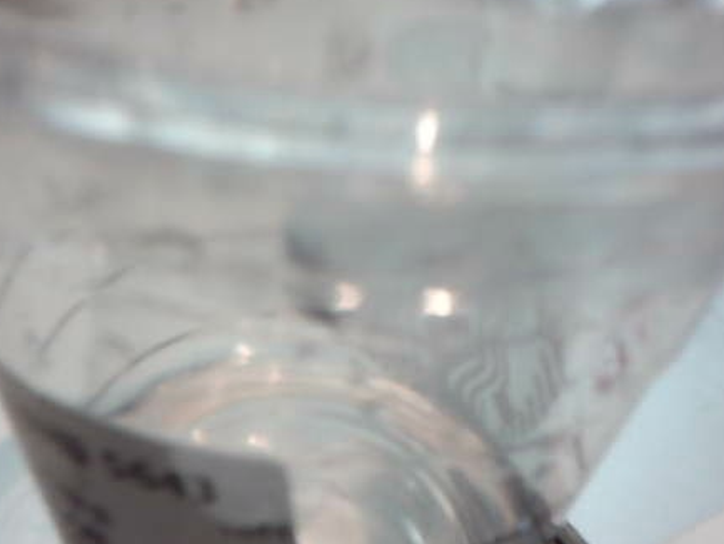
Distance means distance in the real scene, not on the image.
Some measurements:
**Question:** What is the direct line distance between point column 699, row 372 and point column 589, row 376?
**Answer:** It comes to 27 millimetres.

**Question:** depth check: point column 112, row 134 vs point column 699, row 372, which is farther
**Answer:** Point column 112, row 134 is further away.

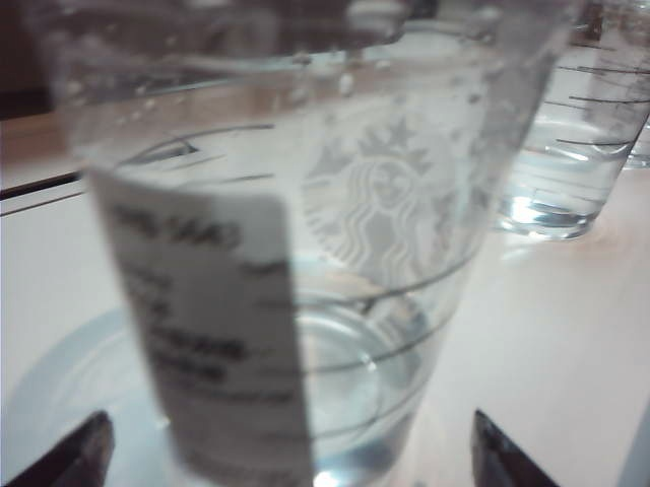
**Question:** What is the direct line distance between point column 399, row 386 and point column 575, row 233?
**Answer:** It comes to 159 millimetres.

**Question:** depth check: point column 575, row 233 vs point column 581, row 333, which is farther
**Answer:** Point column 575, row 233 is further away.

